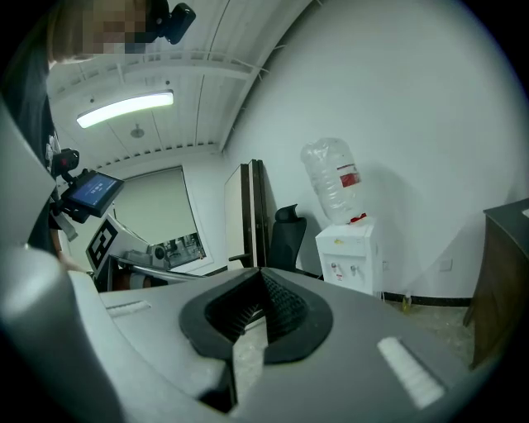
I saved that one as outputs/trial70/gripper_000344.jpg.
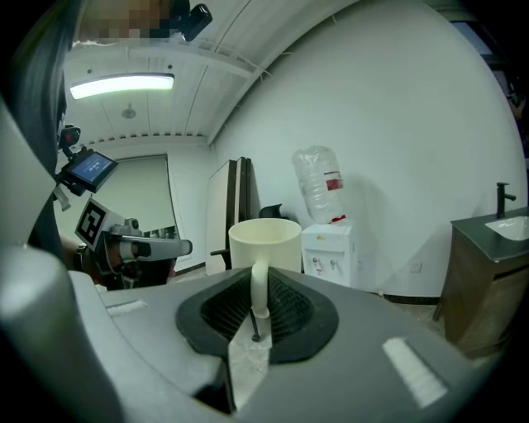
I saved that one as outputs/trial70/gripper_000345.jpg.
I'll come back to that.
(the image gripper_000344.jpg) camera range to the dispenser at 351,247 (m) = 0.48
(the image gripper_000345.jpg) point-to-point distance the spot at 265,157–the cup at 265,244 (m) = 1.49
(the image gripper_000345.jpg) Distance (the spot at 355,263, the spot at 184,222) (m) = 2.58
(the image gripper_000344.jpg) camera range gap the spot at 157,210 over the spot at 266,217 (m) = 0.53
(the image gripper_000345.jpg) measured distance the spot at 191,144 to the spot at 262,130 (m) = 1.77
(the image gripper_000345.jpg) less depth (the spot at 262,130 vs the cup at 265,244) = cup at 265,244
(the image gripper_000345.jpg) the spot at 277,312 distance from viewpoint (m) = 0.08
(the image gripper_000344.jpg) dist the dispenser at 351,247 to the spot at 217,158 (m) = 2.88
